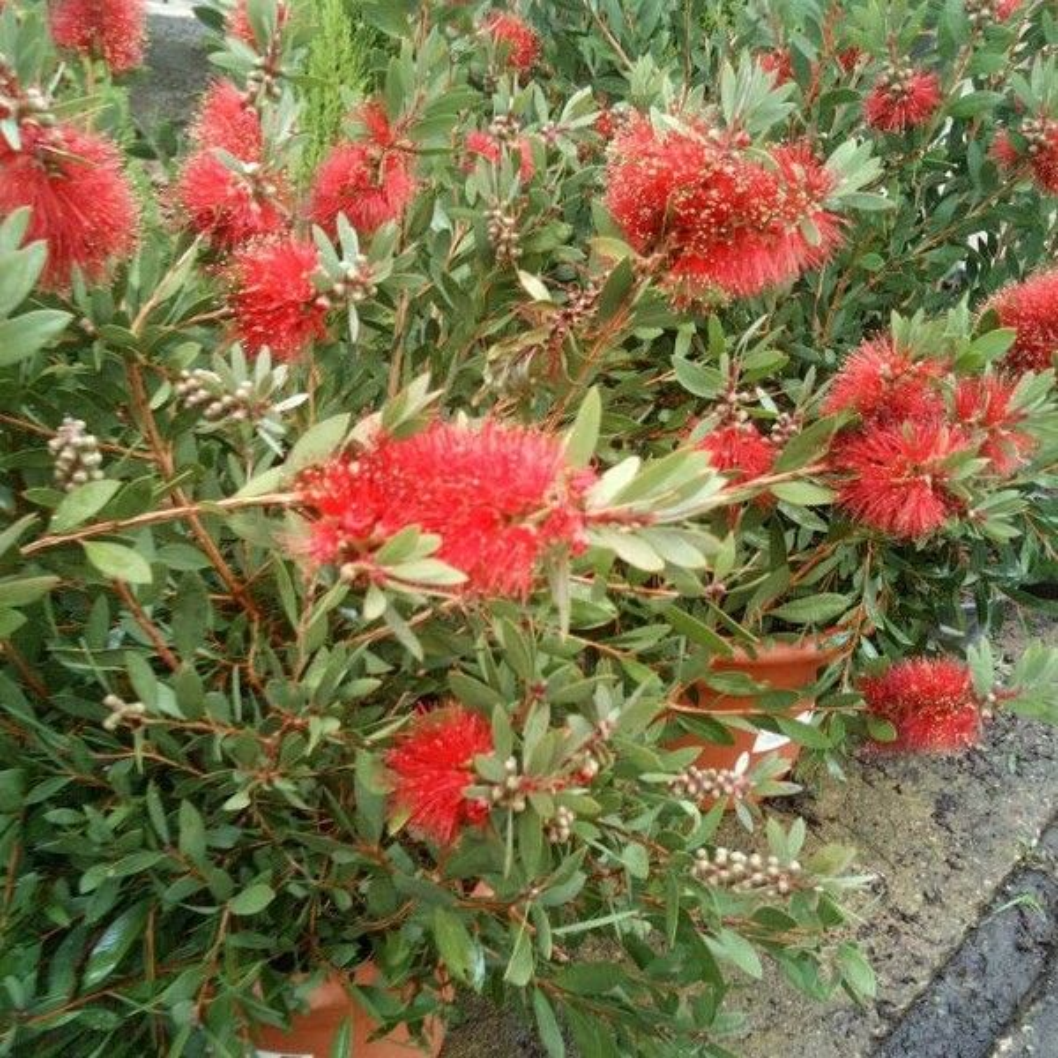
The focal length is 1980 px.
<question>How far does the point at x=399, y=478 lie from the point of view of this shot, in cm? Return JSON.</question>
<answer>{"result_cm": 69.7}</answer>
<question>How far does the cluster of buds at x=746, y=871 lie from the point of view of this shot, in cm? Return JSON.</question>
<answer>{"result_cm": 88.4}</answer>
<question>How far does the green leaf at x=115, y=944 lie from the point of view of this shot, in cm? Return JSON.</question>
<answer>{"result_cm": 84.4}</answer>
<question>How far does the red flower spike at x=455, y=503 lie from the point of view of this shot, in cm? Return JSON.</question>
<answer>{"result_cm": 67.2}</answer>
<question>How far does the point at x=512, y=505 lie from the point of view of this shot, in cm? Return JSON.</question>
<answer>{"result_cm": 66.1}</answer>
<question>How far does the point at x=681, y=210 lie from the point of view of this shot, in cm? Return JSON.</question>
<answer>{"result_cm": 82.8}</answer>
